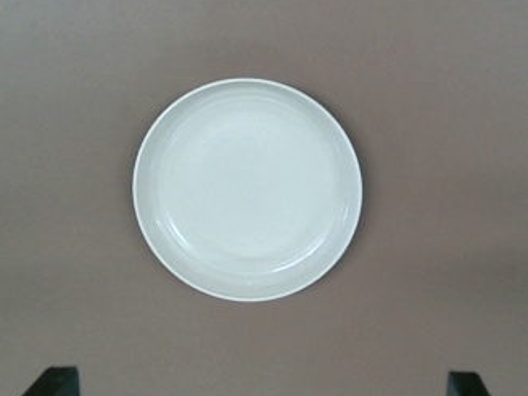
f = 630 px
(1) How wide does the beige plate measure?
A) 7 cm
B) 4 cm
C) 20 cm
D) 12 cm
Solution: C
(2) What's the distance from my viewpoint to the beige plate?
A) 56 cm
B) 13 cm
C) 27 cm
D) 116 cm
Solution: A
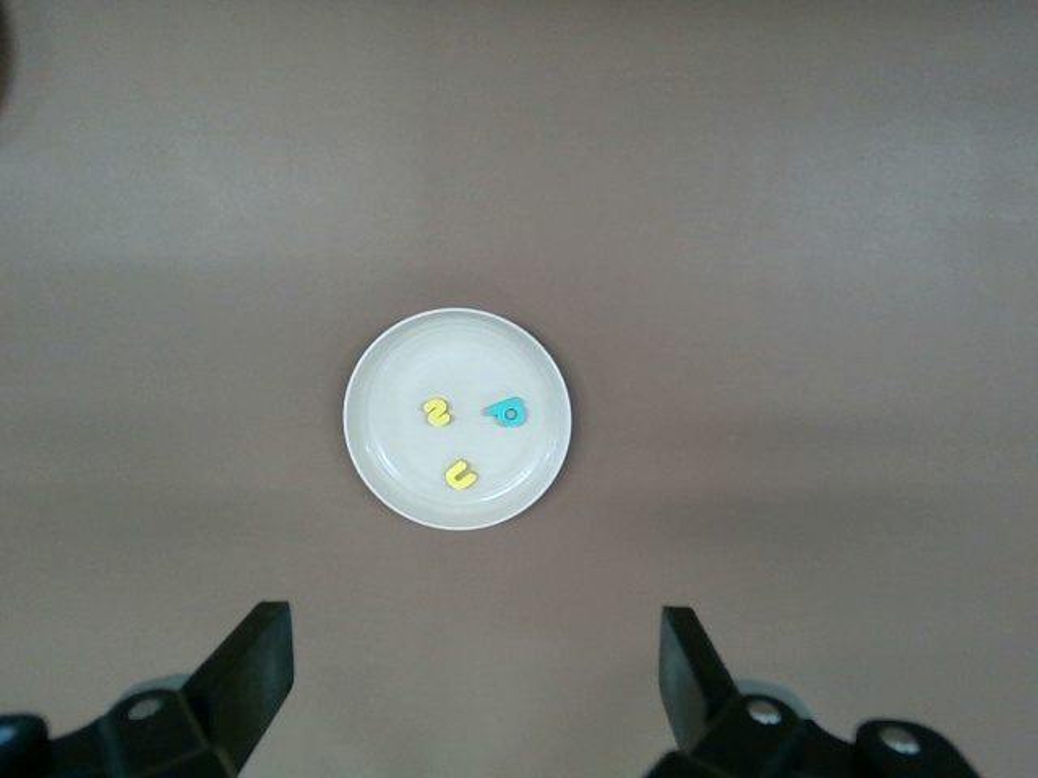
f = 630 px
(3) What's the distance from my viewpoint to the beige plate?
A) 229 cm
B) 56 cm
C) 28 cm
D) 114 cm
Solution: B
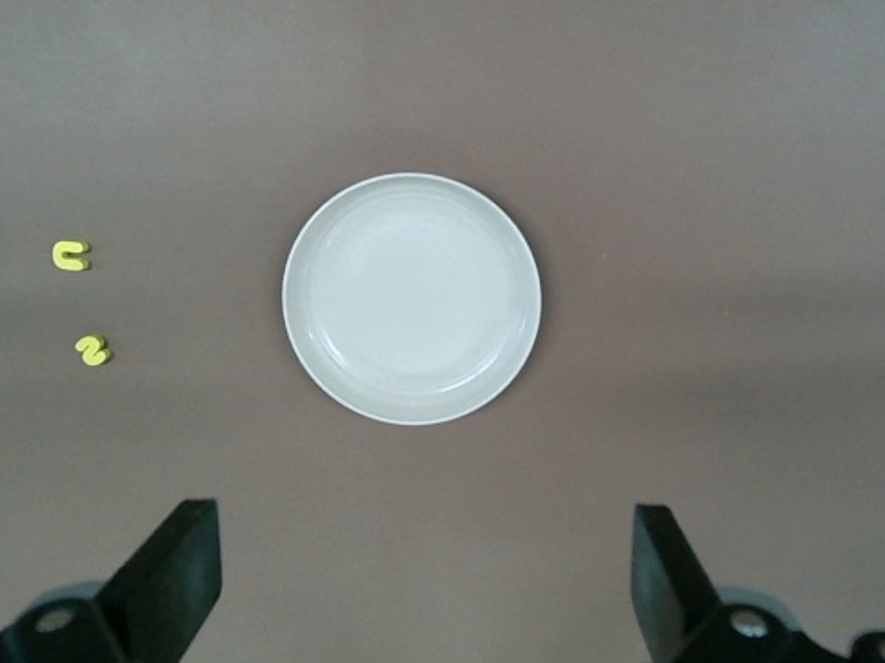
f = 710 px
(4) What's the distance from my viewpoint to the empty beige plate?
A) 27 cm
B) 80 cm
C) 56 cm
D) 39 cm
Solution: C
